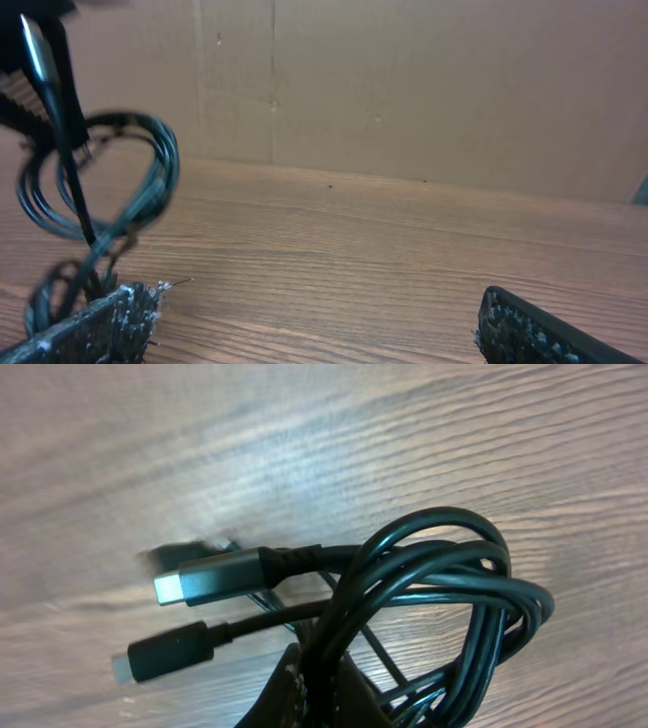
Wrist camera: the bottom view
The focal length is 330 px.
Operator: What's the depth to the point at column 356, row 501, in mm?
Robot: 264 mm
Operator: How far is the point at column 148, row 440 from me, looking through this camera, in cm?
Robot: 24.1 cm
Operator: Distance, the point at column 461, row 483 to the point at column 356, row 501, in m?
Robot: 0.092 m
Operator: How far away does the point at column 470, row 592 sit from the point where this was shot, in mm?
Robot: 100 mm
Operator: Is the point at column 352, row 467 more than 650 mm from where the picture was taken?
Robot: no
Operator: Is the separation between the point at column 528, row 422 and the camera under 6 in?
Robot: no
